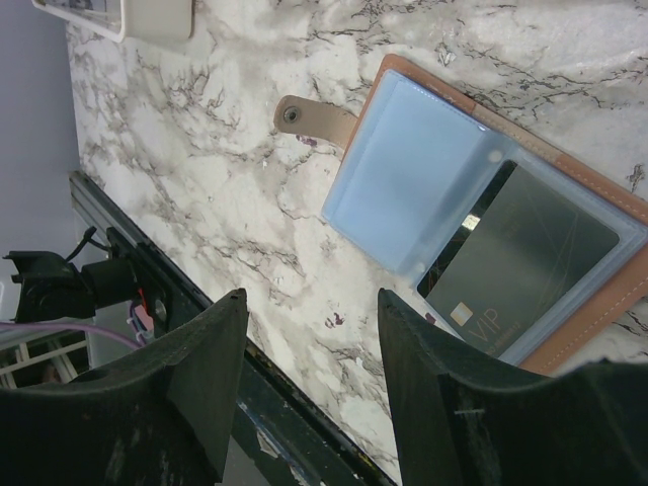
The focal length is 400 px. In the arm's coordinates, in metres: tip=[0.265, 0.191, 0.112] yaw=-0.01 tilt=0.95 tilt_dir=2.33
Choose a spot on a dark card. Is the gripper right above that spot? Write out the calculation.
Dark card: at (528, 243)
Going straight down, the gripper lands at: (432, 252)
Gap right in the picture: about 0.048 m
Gap up in the picture: about 0.013 m
Picture right, in the arm's axes = (cos(yaw), sin(yaw)) = (cos(-0.01), sin(-0.01)) = (1.000, -0.010)
Picture up, in the arm's axes = (-sin(yaw), cos(yaw)) = (0.010, 1.000)
Move = gap right * picture right + gap up * picture up = 0.048 * (1.000, -0.010) + 0.013 * (0.010, 1.000) = (0.048, 0.013) m
Goal = tip + move = (0.265, 0.191) + (0.048, 0.013) = (0.313, 0.204) m
Length of the move = sqrt(0.048^2 + 0.013^2) = 0.050 m
Lined up (within 0.02 m)? 0.050 >= 0.02, so no
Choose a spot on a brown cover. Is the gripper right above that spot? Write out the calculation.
Brown cover: at (624, 289)
Going straight down, the gripper lands at: (432, 252)
Gap right in the picture: about 0.083 m
Gap up in the picture: about -0.001 m
Picture right, in the arm's axes = (cos(yaw), sin(yaw)) = (cos(-0.01), sin(-0.01)) = (1.000, -0.010)
Picture up, in the arm's axes = (-sin(yaw), cos(yaw)) = (0.010, 1.000)
Move = gap right * picture right + gap up * picture up = 0.083 * (1.000, -0.010) + (-0.001) * (0.010, 1.000) = (0.083, -0.002) m
Goal = tip + move = (0.265, 0.191) + (0.083, -0.002) = (0.348, 0.189) m
Length of the move = sqrt(0.083^2 + (-0.002)^2) = 0.083 m
Lined up (within 0.02 m)? 0.083 >= 0.02, so no
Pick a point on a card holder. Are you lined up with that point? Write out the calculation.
Card holder: at (428, 149)
Going straight down, the gripper lands at: (432, 252)
Gap right in the picture: about -0.004 m
Gap up in the picture: about 0.053 m
Picture right, in the arm's axes = (cos(yaw), sin(yaw)) = (cos(-0.01), sin(-0.01)) = (1.000, -0.010)
Picture up, in the arm's axes = (-sin(yaw), cos(yaw)) = (0.010, 1.000)
Move = gap right * picture right + gap up * picture up = -0.004 * (1.000, -0.010) + 0.053 * (0.010, 1.000) = (-0.003, 0.053) m
Goal = tip + move = (0.265, 0.191) + (-0.003, 0.053) = (0.262, 0.244) m
Length of the move = sqrt((-0.003)^2 + 0.053^2) = 0.053 m
Lined up (within 0.02 m)? 0.053 >= 0.02, so no
